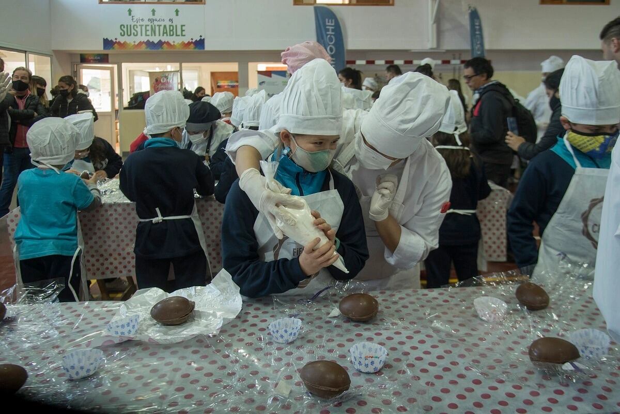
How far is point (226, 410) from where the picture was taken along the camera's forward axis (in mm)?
1068

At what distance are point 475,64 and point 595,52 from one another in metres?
8.46

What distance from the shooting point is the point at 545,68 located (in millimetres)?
7078

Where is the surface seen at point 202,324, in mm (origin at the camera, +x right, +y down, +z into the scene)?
(-322, 353, 1470)

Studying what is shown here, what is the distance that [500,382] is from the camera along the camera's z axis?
3.89ft

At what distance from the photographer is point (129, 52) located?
426 inches

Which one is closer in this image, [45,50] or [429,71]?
[429,71]

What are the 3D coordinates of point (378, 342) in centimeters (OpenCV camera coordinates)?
(20, 39, 140)

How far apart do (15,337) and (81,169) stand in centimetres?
299

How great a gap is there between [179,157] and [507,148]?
2.99 m

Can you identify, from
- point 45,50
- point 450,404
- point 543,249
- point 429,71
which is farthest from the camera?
point 45,50

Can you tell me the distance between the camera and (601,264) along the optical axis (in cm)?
105

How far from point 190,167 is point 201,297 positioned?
1513mm

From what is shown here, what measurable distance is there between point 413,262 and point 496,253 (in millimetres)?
2397

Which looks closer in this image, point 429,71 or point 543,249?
point 543,249

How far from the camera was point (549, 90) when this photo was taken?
174 inches

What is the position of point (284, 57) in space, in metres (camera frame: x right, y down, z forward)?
(-0.16, -0.96, 3.14)

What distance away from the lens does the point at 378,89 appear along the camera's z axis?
7.41 meters

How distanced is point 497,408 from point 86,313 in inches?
48.7

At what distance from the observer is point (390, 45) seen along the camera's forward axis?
431 inches

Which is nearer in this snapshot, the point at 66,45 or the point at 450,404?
the point at 450,404

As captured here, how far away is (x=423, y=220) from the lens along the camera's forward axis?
81.0 inches

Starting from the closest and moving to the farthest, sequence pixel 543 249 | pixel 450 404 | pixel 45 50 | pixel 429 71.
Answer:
pixel 450 404
pixel 543 249
pixel 429 71
pixel 45 50
